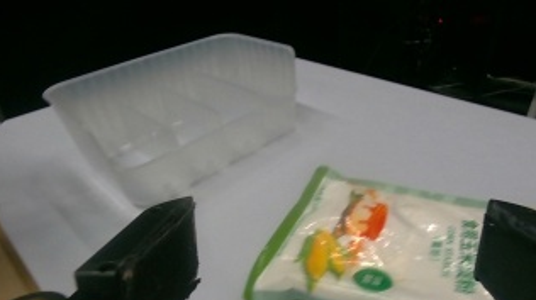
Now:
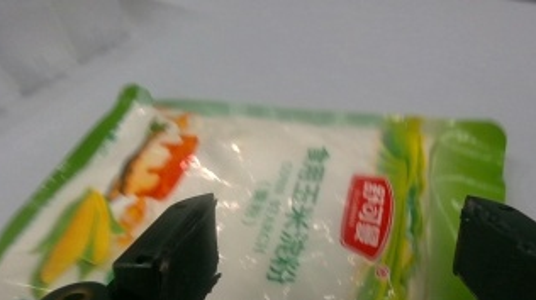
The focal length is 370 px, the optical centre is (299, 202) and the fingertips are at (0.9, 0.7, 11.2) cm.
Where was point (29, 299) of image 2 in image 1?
[299, 288]
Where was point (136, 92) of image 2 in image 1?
[326, 171]
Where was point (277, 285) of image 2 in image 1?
[464, 295]
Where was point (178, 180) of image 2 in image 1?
[382, 229]
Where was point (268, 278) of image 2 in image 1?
[457, 291]
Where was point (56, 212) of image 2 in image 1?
[302, 239]
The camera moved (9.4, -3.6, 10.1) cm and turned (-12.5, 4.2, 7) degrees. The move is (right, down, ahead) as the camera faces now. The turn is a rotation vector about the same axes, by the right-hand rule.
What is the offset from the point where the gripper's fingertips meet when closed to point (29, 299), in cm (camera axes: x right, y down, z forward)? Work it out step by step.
Match in image 1: (299, 288)
Lens distortion: small
With the camera's turn undone = (299, 288) rotated by (12.5, -4.2, -7) degrees = (278, 207)
Disparity in x = 278 - 29 = 249 px
Pixels from centre = 278 - 299 = -21 px
Depth = (focal length × move right - pixels from centre × move ahead) / disparity = (370 × 9.4 - (-21) × 10.1) / 249 = (3478 - (-212.1)) / 249 = 3690.1 / 249 = 14.8 cm
Right of the camera = (x - centre x) × depth / focal length = (29 - 299) × 14.8 / 370 = -10.8 cm
Down from the camera = (y - centre y) × depth / focal length = (299 - 202) × 14.8 / 370 = 3.9 cm
Offset = (right, down, depth) - fingertips = (-10.8, 3.9, 14.8) - (0.9, 0.7, 11.2) = (-11.7, 3.2, 3.6) cm
Between the fingers? no
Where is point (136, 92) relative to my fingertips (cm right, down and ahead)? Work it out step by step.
Match in image 1: (326, 171)
Lens distortion: small
With the camera's turn undone = (326, 171) rotated by (12.5, -4.2, -7) degrees = (290, 86)
Disparity in x = 290 - 136 = 154 px
Pixels from centre = 290 - 299 = -9 px
Depth = (focal length × move right - pixels from centre × move ahead) / disparity = (370 × 9.4 - (-9) × 10.1) / 154 = (3478 - (-90.9)) / 154 = 3568.9 / 154 = 23.2 cm
Right of the camera = (x - centre x) × depth / focal length = (136 - 299) × 23.2 / 370 = -10.2 cm
Down from the camera = (y - centre y) × depth / focal length = (92 - 202) × 23.2 / 370 = -6.9 cm
Offset = (right, down, depth) - fingertips = (-10.2, -6.9, 23.2) - (0.9, 0.7, 11.2) = (-11.1, -7.6, 12.0) cm
Between the fingers? no
